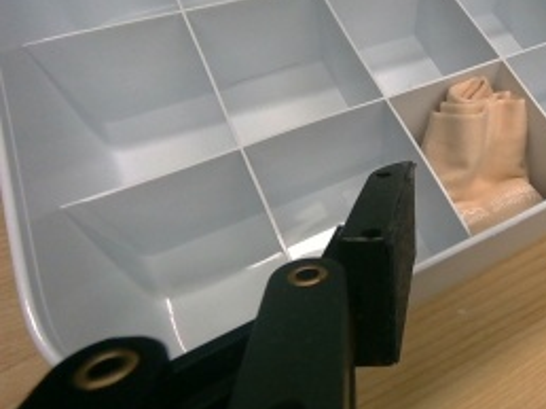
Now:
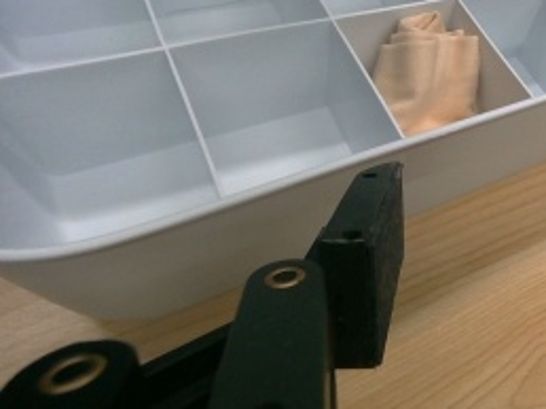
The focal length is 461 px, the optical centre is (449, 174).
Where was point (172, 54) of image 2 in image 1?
[246, 151]
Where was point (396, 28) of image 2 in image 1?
[446, 96]
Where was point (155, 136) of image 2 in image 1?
[231, 214]
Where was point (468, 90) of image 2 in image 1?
[517, 150]
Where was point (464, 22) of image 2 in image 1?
[509, 82]
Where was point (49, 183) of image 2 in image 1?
[145, 264]
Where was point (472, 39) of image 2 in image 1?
[519, 102]
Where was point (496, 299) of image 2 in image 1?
out of view
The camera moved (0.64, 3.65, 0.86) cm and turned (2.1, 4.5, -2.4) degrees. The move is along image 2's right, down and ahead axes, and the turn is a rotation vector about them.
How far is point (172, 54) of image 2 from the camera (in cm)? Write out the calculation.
In image 1: (246, 151)
Lens distortion: small
Corrected for the turn = (246, 151) rotated by (-2.1, -4.5, 2.4) degrees = (202, 158)
Disparity in y = 158 - 54 = 104 px
Pixels from centre = 158 - 174 = -16 px
Depth = (focal length * move down - pixels from centre * move ahead) / disparity = (461 * 3.65 - (-16) * 0.86) / 104 = (1682.65 - (-13.76)) / 104 = 1696.41 / 104 = 16.3 cm
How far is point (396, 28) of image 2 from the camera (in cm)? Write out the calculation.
In image 1: (446, 96)
Lens distortion: small
Corrected for the turn = (446, 96) rotated by (-2.1, -4.5, 2.4) degrees = (413, 112)
Disparity in y = 112 - 28 = 84 px
Pixels from centre = 112 - 174 = -62 px
Depth = (focal length * move down - pixels from centre * move ahead) / disparity = (461 * 3.65 - (-62) * 0.86) / 84 = (1682.65 - (-53.32)) / 84 = 1735.97 / 84 = 20.7 cm
